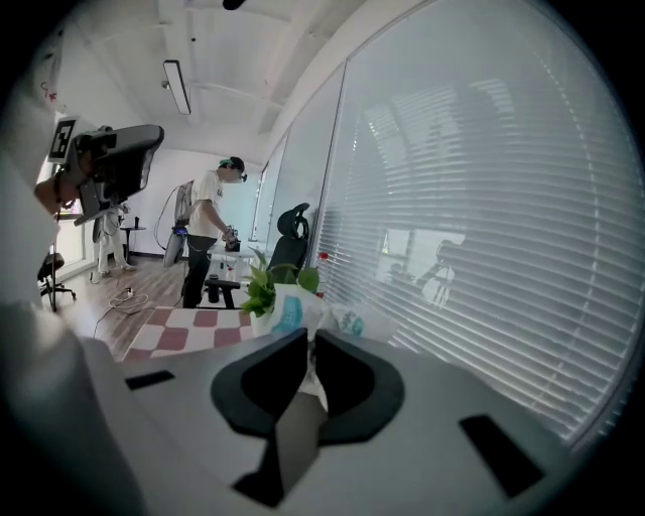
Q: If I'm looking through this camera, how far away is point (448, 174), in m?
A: Measured from the camera, point (448, 174) is 0.280 m away.
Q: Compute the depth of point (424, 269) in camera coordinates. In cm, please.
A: Looking through the camera, point (424, 269) is about 34.2 cm away.
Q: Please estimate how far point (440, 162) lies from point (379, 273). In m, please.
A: distance from point (440, 162) to point (379, 273) is roughly 0.369 m
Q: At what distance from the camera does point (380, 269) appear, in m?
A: Seen from the camera, point (380, 269) lies at a depth of 0.466 m.
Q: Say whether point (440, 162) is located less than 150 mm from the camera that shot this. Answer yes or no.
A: No
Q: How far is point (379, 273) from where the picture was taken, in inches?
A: Seen from the camera, point (379, 273) lies at a depth of 18.5 in.
